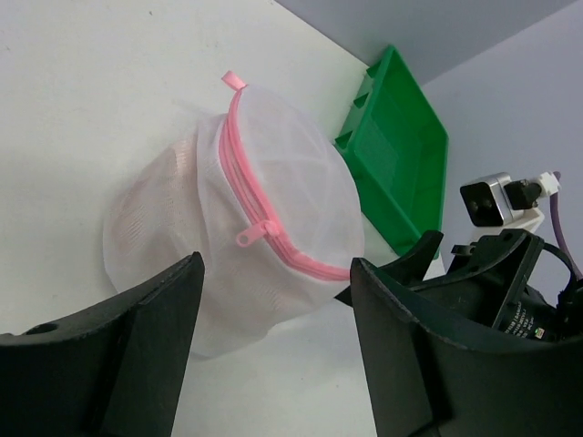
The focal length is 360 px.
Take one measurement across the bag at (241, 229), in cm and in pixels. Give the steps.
Actual size ≈ 14.7 cm
Edges: (158, 157), (324, 302)
Apparent size = √((324 - 158)² + (302 - 157)²) = 220 px
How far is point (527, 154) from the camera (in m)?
0.69
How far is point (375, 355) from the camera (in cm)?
10.9
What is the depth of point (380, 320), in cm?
10.3
